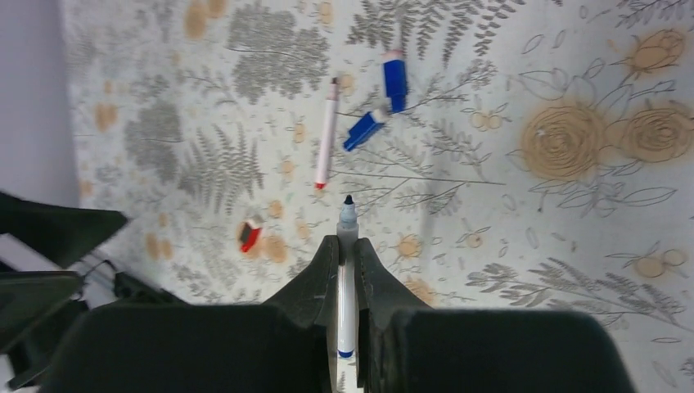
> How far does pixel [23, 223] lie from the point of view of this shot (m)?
That's 0.279 m.
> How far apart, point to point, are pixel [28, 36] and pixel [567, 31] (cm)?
Roughly 76.8 cm in a straight line.
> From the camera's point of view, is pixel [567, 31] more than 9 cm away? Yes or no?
yes
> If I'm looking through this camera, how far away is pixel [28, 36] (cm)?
Looks like 57.2 cm.
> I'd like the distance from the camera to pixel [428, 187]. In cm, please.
Estimated at 24.4 cm.
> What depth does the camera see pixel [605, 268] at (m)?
Around 0.191 m.
